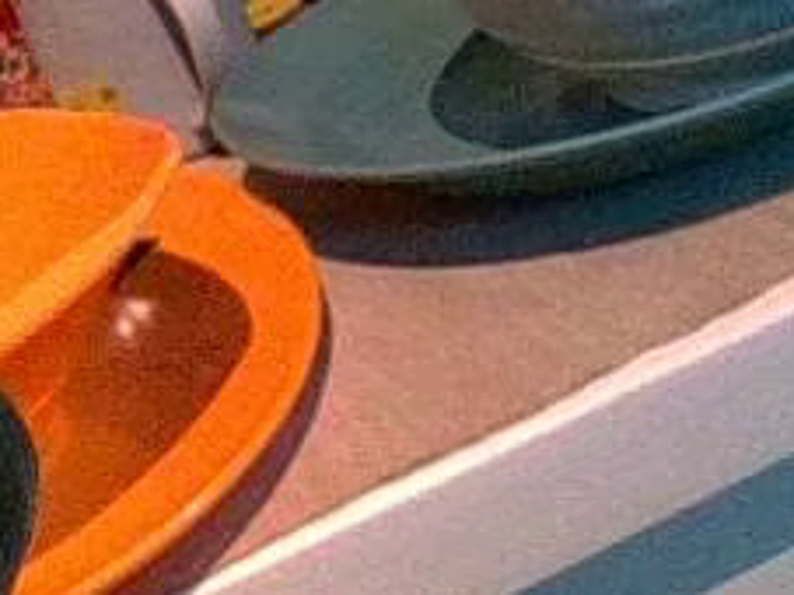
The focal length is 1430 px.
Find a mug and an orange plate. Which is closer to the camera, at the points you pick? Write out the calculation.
Mug: pixel (127, 1), depth ≈ 46.3 cm
Orange plate: pixel (187, 379), depth ≈ 31.5 cm
Comparison: 31.5 < 46.3
Closer: orange plate
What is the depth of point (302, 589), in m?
0.273
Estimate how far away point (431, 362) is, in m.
0.309
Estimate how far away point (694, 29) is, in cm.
32.9
